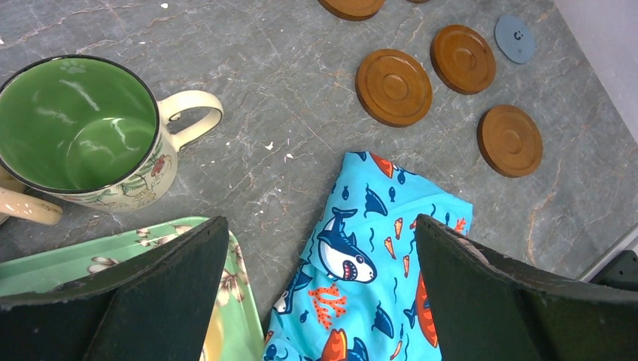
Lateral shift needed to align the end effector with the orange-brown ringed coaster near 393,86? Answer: 9.6 centimetres right
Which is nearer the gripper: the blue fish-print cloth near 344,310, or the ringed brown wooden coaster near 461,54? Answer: the blue fish-print cloth
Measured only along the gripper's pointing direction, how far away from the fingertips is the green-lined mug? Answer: 14.4 centimetres
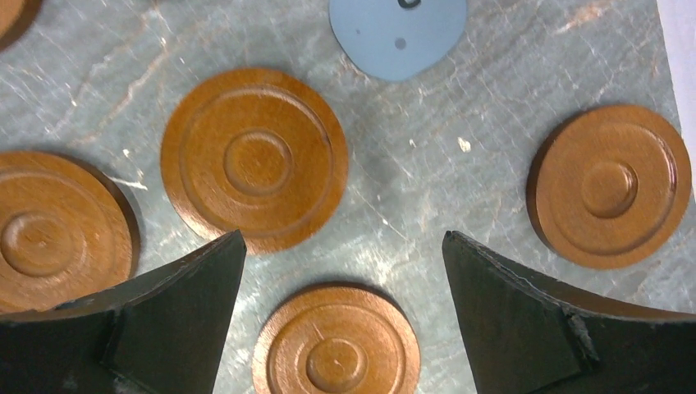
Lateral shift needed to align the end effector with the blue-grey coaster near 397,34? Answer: 3.3 centimetres right
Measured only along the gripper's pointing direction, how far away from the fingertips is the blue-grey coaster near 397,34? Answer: 13.0 centimetres
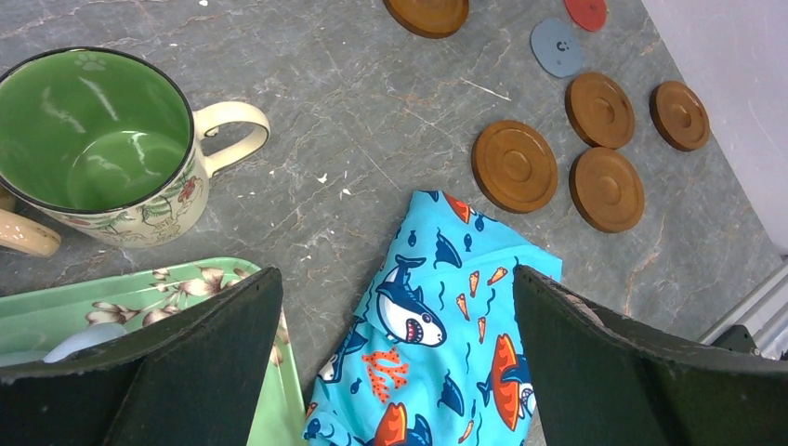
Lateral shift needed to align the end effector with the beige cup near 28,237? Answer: 21.8 centimetres left
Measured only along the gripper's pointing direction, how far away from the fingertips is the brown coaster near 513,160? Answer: 26.4 centimetres
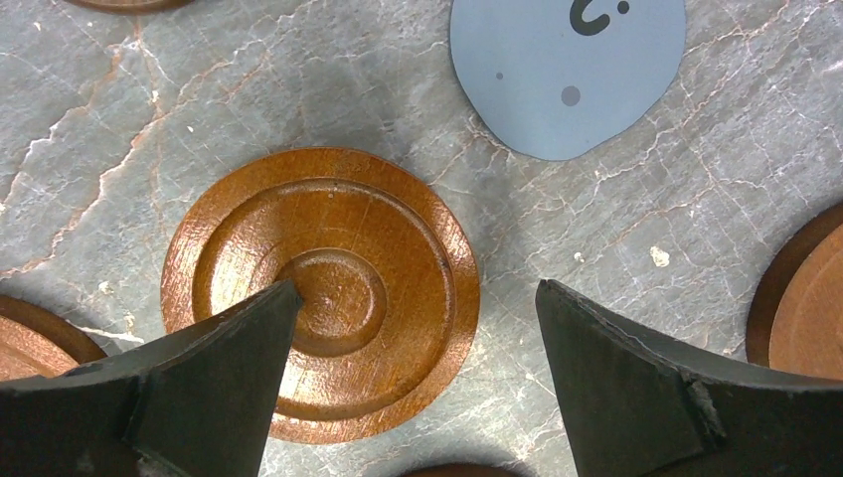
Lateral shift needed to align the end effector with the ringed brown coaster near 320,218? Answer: 3.1 centimetres left
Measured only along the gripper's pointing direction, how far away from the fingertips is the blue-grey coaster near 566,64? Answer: 5.9 centimetres
